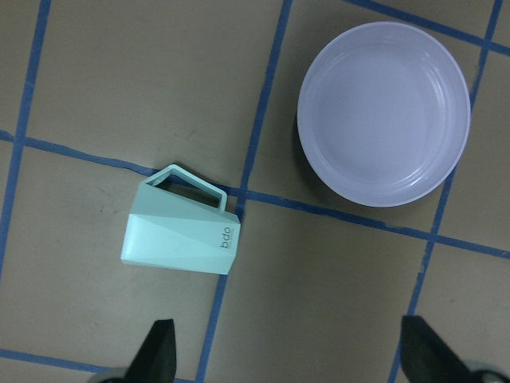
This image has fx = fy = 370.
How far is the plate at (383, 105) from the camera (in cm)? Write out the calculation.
True size ~ 20.5 cm
Opposite edges: (383, 21), (383, 206)
Apparent size = 206 - 21 = 185 px
Depth = focal length * true size / apparent size = 370 * 20.5 / 185 = 41.0 cm
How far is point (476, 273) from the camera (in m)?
0.49
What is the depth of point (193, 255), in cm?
36.3
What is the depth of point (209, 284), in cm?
44.4
